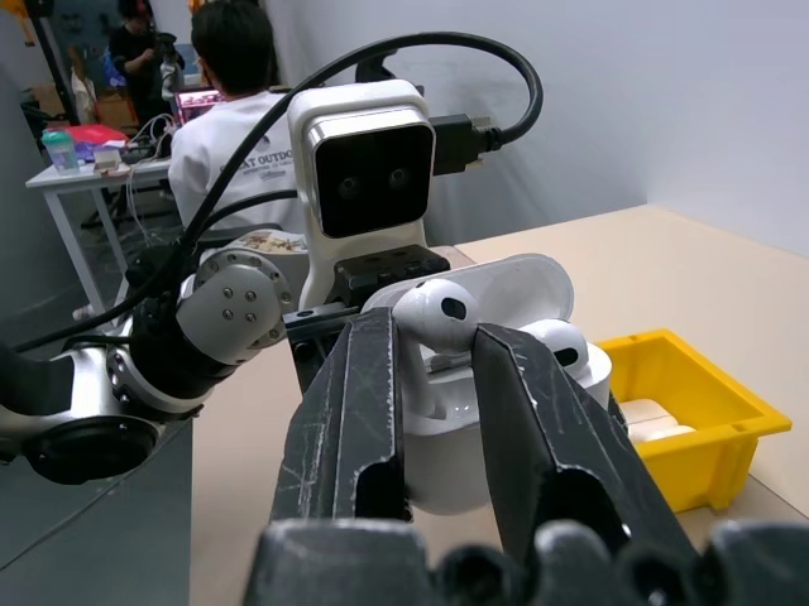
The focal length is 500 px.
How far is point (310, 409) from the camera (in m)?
0.066
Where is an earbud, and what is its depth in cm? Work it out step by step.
Location: (560, 335)
Opposite edges: (540, 321), (587, 363)
Size in pixels = sqrt((587 - 540)^2 + (363 - 321)^2) = 63 px
True size ≈ 1.6 cm
Distance from the camera = focal length * true size / size in pixels = 500 * 1.6 / 63 = 12.7 cm
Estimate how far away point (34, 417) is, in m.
0.272
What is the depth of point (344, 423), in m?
0.063
